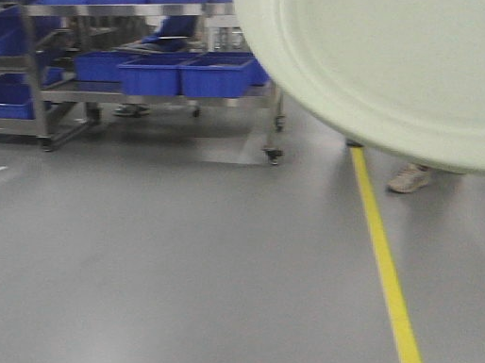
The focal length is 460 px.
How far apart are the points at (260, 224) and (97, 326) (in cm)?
87.2
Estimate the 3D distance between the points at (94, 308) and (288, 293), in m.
0.65
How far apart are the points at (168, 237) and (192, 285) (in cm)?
33.3
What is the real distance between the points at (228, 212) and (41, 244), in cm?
84.0
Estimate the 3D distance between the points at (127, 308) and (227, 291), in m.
0.35
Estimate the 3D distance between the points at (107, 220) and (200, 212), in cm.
44.3
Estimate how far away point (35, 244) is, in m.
1.93
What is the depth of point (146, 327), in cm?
145.2
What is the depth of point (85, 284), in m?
1.69
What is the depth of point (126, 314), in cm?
149.4
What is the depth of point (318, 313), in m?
1.49
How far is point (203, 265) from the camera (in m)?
1.79
